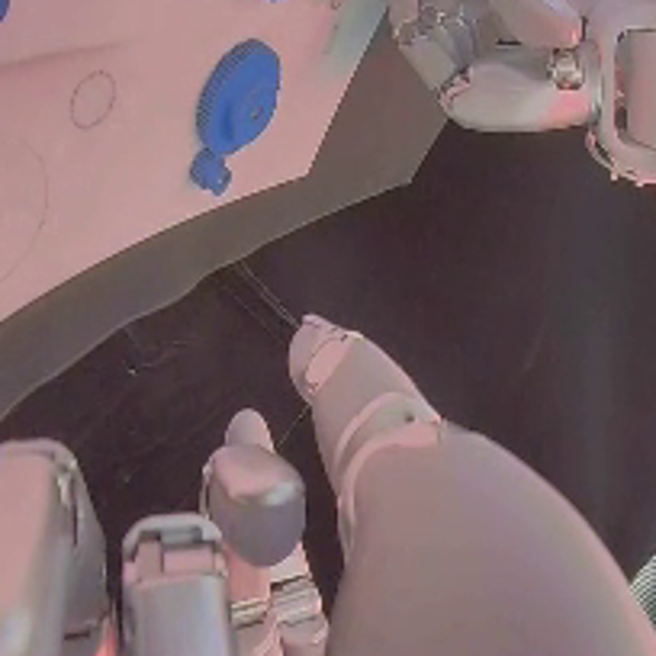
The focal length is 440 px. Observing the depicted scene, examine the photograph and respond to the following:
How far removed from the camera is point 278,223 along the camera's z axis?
1.497 feet

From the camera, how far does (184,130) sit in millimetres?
250

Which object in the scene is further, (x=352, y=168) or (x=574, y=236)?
(x=574, y=236)

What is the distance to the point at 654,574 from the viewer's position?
1.400m

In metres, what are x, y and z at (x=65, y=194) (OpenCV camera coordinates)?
(-0.128, -0.059, 0.197)

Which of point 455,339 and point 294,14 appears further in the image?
point 455,339

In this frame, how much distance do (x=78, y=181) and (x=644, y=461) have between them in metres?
1.208

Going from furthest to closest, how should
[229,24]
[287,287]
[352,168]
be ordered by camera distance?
[287,287] > [352,168] > [229,24]

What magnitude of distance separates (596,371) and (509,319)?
240mm

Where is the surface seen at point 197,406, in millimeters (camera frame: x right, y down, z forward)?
(-252, 113, 816)

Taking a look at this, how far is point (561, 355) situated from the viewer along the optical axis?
0.938 m

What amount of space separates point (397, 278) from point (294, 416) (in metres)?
0.355

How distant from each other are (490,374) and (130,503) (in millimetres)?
811

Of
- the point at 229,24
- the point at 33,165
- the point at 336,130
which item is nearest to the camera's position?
the point at 33,165

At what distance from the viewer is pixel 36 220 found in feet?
0.617

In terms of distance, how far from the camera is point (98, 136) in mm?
196

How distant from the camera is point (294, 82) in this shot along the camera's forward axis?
31.5cm

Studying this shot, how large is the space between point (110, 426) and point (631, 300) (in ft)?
3.667

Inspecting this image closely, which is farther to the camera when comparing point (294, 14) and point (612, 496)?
point (612, 496)

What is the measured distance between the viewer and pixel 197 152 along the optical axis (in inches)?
10.75

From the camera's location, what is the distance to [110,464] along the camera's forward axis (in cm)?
69.4

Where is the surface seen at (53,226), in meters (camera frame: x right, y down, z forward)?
(-0.137, -0.048, 0.200)

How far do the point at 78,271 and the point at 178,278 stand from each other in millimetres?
115
